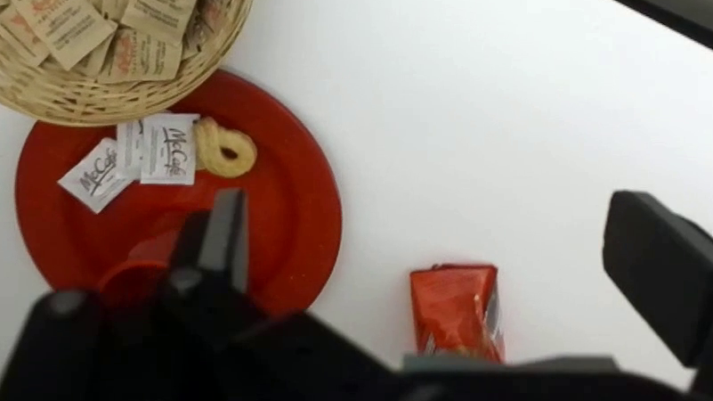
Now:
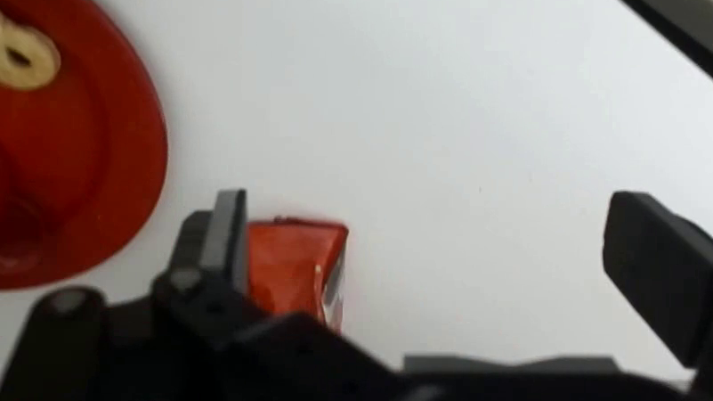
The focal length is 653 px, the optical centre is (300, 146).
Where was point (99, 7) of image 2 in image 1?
[283, 108]
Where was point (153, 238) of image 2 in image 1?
[336, 291]
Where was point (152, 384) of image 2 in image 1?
on the gripper
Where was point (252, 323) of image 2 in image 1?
on the gripper
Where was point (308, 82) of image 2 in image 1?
[448, 143]
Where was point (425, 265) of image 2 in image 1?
[576, 295]
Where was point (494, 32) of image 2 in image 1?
[596, 80]
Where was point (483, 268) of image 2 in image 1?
hidden
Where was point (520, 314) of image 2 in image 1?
hidden
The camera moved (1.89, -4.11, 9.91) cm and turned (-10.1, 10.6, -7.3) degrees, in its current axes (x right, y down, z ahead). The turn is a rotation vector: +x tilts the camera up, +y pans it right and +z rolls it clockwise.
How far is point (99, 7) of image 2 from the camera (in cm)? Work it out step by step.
Same point in image 1: (283, 108)
Lens distortion: small
Corrected for the turn = (283, 108) rotated by (10.1, -10.6, 7.3) degrees = (171, -22)
Shift in x = 171 − 99 = 72 px
Pixels from centre = 171 − 300 = -129 px
Depth = (focal length × move right − pixels from centre × move ahead) / shift = (653 × 1.89 − (-129) × 9.91) / 72 = (1234.17 − (-1278.39)) / 72 = 2512.56 / 72 = 34.9 cm
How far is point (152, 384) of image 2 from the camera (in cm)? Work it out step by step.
Same point in image 1: it moves with the camera, so can't triangulate
Depth by eye ≈ 11.4 cm
